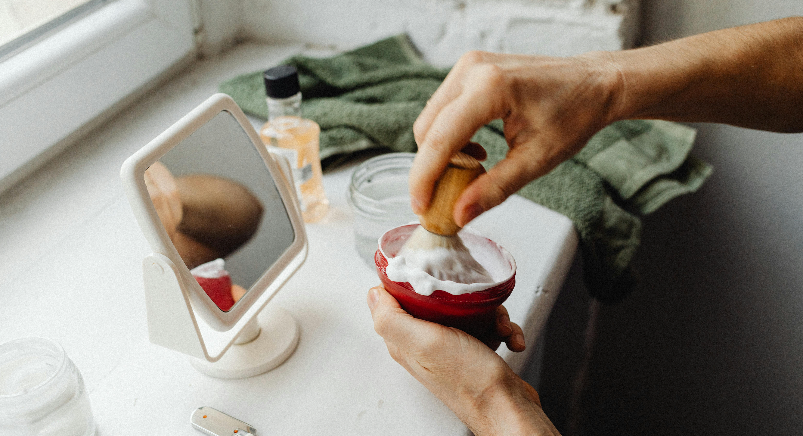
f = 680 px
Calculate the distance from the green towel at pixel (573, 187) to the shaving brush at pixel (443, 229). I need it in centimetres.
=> Looks like 31.3 cm.
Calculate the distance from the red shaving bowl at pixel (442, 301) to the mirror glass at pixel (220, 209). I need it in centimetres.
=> Looks like 20.5 cm.
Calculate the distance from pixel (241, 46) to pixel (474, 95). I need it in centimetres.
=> Looks like 76.5 cm.
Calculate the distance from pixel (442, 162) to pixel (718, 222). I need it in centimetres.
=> Looks like 63.2 cm.
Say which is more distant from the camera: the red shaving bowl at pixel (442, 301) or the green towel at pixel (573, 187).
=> I'd go with the green towel.
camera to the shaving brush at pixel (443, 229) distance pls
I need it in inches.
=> Depth: 21.2 in.
